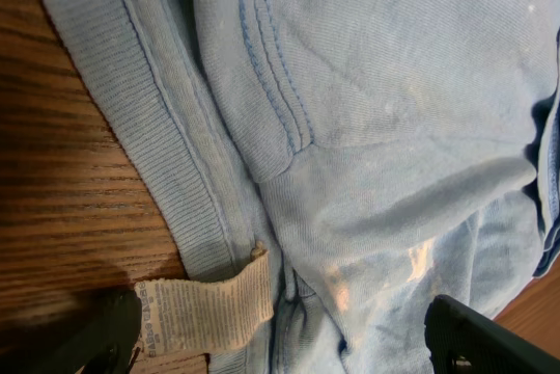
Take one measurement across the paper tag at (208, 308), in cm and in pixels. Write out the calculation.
Actual span: about 4.3 cm
Edge pixels: (141, 331), (268, 288)
Span in the image = sqrt((268 - 141)^2 + (331 - 288)^2) = 134 px
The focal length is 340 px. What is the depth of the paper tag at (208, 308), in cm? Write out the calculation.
Distance from the camera = focal length * actual span / span in the image = 340 * 4.3 / 134 = 10.9 cm
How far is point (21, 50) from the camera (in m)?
0.070
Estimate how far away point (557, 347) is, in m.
0.353
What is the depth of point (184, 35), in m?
0.086
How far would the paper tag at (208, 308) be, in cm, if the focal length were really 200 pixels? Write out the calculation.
Distance from the camera = focal length * actual span / span in the image = 200 * 4.3 / 134 = 6.4 cm
